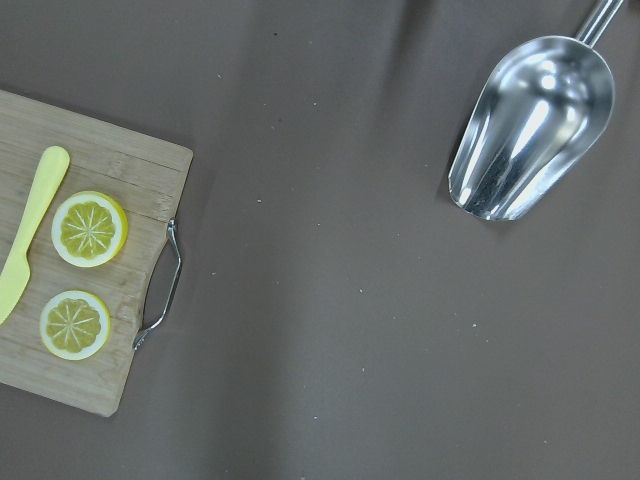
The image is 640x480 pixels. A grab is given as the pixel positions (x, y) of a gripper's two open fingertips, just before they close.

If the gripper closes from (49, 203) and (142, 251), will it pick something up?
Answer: Yes

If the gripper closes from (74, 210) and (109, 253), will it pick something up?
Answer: No

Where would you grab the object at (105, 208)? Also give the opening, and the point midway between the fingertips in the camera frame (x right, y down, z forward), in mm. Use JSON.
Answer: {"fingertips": [[91, 178], [97, 278]], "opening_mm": 83, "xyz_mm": [-188, -8, 384]}

